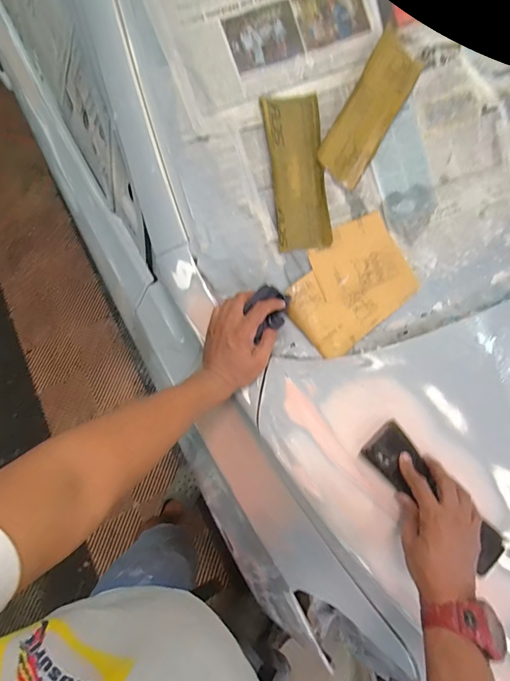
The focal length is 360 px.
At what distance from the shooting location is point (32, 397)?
1.580 m

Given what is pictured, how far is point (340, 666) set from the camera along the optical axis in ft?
3.555

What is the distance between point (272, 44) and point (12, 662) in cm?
73.5

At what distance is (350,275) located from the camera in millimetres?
593

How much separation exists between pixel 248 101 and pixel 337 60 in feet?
0.513

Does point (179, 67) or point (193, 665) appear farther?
point (179, 67)

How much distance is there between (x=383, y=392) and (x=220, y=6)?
2.048 ft

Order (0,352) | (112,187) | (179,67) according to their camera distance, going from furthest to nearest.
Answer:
(0,352) → (112,187) → (179,67)

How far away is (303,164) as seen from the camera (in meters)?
0.565

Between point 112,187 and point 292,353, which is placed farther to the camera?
point 112,187

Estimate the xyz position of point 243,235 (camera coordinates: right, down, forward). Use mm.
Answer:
(-18, -168, 570)

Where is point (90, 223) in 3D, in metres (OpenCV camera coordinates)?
(-0.361, -0.257, 0.782)

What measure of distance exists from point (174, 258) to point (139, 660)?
0.475 m

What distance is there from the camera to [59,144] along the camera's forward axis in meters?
0.792

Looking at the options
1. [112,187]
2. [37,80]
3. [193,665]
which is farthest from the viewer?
[37,80]

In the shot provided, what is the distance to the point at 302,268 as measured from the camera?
59.1 cm

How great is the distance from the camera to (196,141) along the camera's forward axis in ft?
1.765

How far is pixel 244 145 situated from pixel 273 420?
42.6 centimetres

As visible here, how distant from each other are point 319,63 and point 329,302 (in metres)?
0.366

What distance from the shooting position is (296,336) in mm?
580

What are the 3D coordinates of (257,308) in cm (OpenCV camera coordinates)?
(0.4, -4.6, 51.2)

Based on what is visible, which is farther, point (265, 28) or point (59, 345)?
point (59, 345)

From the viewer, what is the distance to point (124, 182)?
0.633 meters
